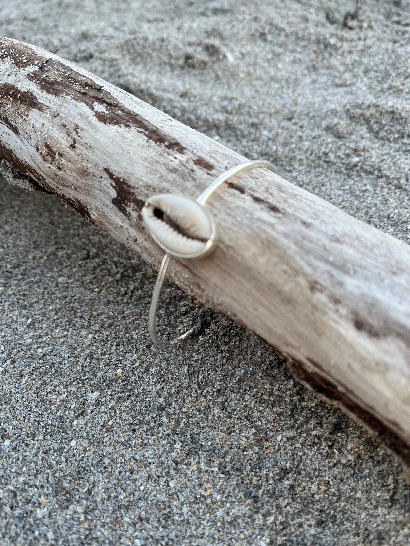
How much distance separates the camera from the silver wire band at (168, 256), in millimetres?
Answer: 165 mm
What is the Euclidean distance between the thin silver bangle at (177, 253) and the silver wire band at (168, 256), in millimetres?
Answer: 6 mm
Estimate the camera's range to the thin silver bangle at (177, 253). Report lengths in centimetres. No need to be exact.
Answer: 16 cm
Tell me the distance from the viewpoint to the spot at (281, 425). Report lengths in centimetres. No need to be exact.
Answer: 18 cm
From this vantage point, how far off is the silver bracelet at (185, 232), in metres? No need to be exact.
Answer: 0.16 m
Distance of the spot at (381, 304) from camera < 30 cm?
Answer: Yes
